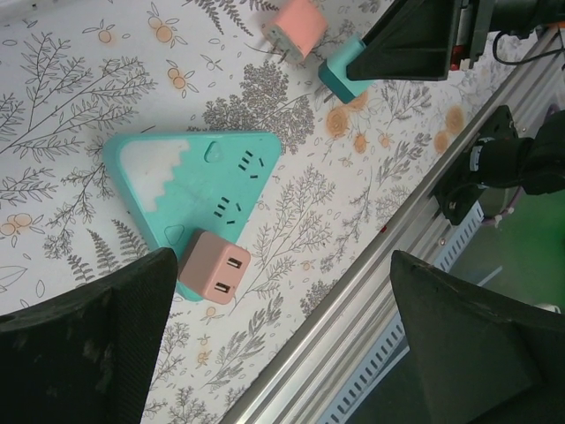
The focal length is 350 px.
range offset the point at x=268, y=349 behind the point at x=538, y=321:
27.4 centimeters
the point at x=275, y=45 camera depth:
31.3 centimeters
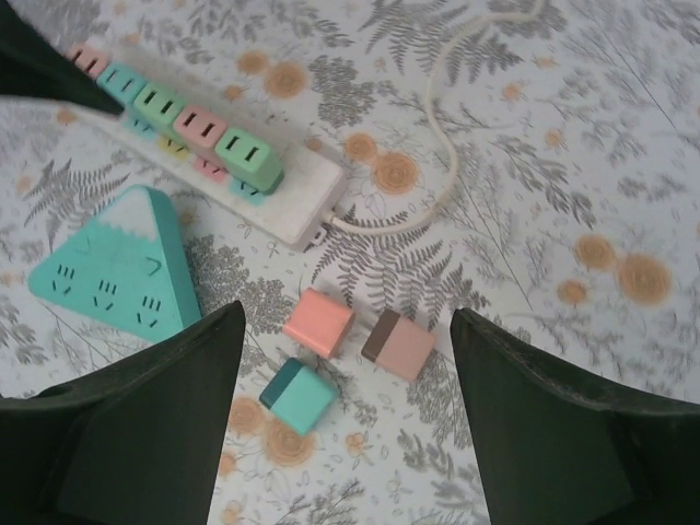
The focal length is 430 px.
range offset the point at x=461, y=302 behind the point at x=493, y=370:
24.1 centimeters
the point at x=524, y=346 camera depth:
10.5 centimeters
